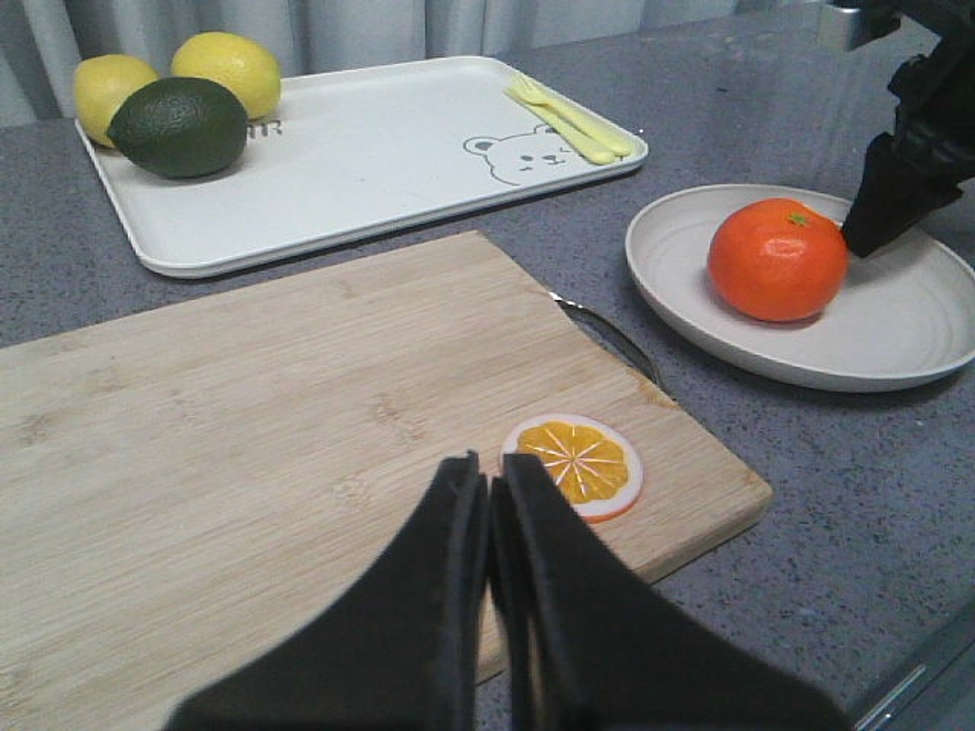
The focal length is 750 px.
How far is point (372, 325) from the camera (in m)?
0.380
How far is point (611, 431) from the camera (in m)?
0.324
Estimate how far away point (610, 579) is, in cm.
8.2
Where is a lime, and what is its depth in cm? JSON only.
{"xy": [180, 128], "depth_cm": 48.1}
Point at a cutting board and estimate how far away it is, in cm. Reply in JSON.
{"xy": [215, 457], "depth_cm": 30.5}
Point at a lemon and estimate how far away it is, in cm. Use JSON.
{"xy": [229, 60], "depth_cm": 56.0}
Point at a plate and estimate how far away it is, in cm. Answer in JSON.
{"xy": [895, 331], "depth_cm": 42.9}
